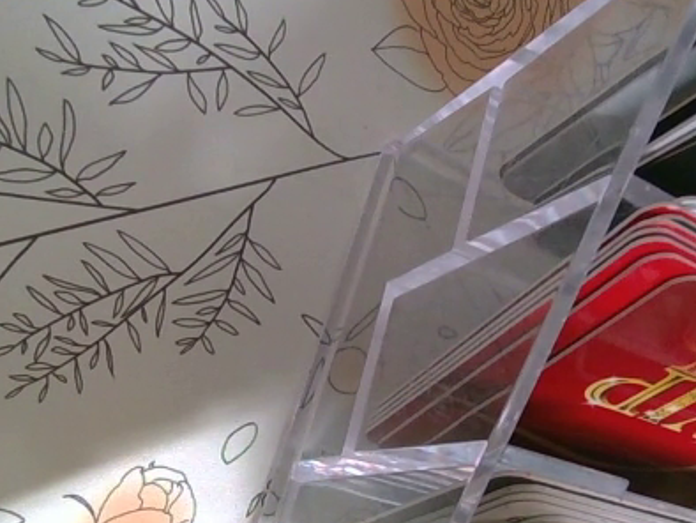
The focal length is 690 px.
Prompt: Which of pixel (430,492) and pixel (237,440) is at the greater distance from the camera?
Response: Pixel (237,440).

Prompt: How far does the camera sit from pixel (23,428)? Round it.
Response: Approx. 4 in.

Prompt: Depth estimate for pixel (290,306), please. Round it.
Response: Approx. 5 in.

Prompt: Looking at this photo, what's the depth of pixel (136,458)? Round it.
Response: Approx. 4 in.

Prompt: Need depth of pixel (378,477) from the camera. Round it.
Response: Approx. 4 in.

Prompt: What's the distance from my viewpoint to pixel (135,447)? Round it.
Response: Approx. 4 in.

Prompt: If you stretched a string from pixel (430,492) straight to pixel (135,447), how long would it be? Round it.
Response: Approx. 2 in.

